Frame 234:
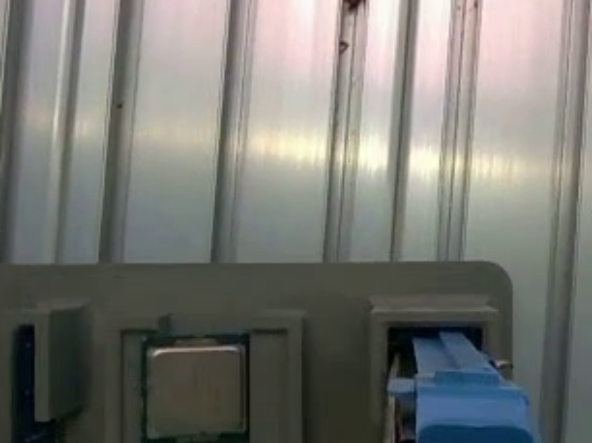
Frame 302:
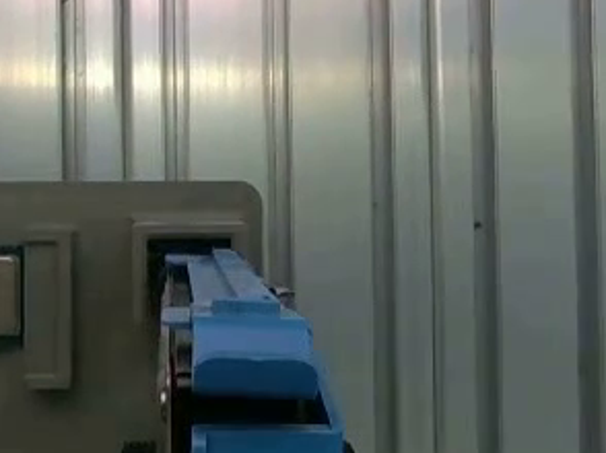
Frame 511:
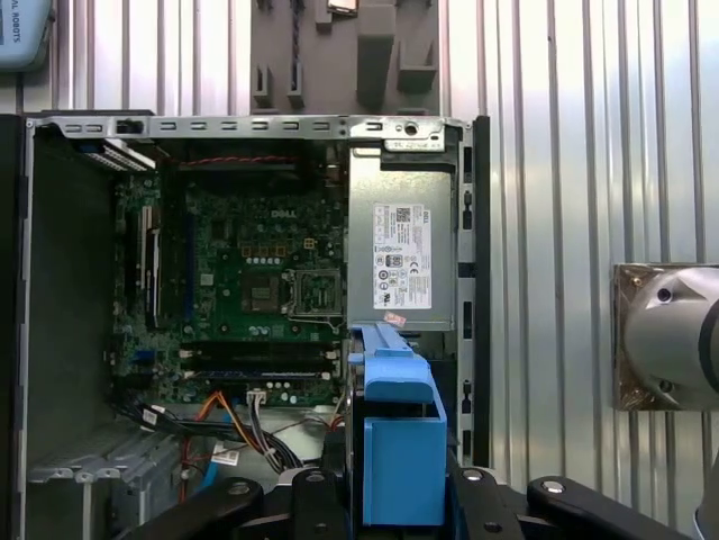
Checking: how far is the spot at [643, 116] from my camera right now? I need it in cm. 49.5
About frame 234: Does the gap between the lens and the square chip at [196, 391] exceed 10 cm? yes
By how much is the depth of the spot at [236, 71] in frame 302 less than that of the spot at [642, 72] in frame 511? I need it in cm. 18.1
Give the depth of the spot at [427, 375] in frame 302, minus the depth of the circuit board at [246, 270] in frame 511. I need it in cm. -13.8
